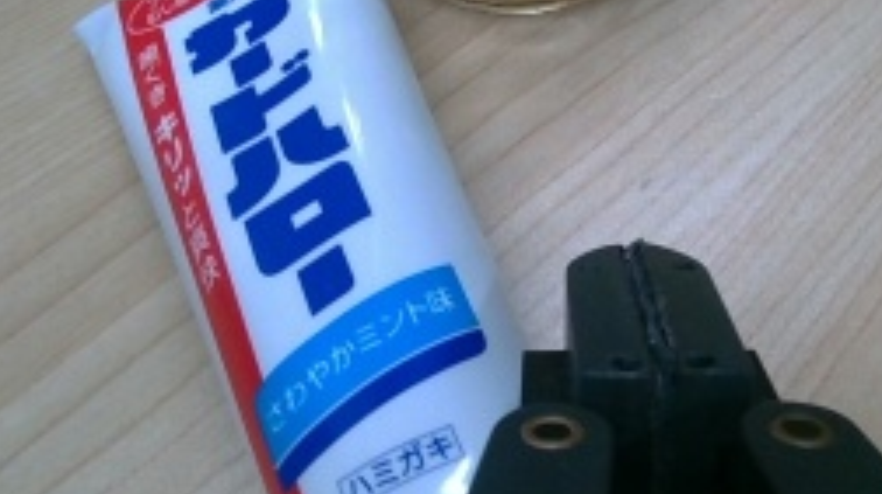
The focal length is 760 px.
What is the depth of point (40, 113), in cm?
15.0
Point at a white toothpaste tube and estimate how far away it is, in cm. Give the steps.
Position in the image: (295, 250)
Edges: (190, 296), (459, 186)
Size in the image = √((459 - 190)² + (296 - 186)²) = 291 px
Actual size ≈ 4.5 cm
Distance from the camera = focal length · actual size / size in the image = 760 · 4.5 / 291 = 11.8 cm
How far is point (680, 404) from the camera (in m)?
0.078
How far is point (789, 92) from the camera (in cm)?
15.3
